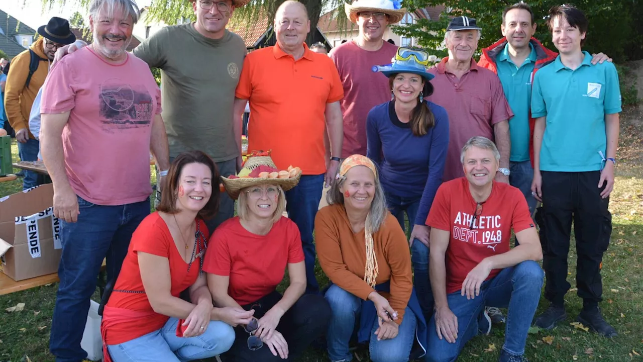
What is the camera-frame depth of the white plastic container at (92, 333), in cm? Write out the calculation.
Edges: (91, 299), (91, 360)
True size across the view ≈ 39.1 cm
Size in the image = 360 - 299 = 61 px
Focal length ≈ 510 px
Distance from the camera = focal length · true size / size in the image = 510 · 39.1 / 61 = 326.9 cm
